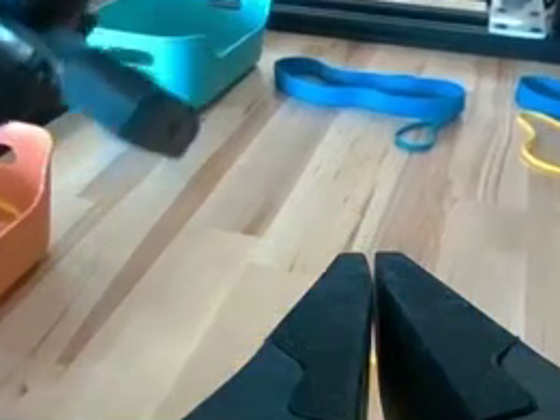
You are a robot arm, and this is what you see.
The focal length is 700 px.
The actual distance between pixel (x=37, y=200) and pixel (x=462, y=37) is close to 16.8 in.
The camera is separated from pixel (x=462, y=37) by 24.0 in.
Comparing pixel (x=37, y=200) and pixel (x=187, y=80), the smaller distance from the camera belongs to pixel (x=37, y=200).
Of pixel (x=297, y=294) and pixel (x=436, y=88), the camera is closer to pixel (x=297, y=294).
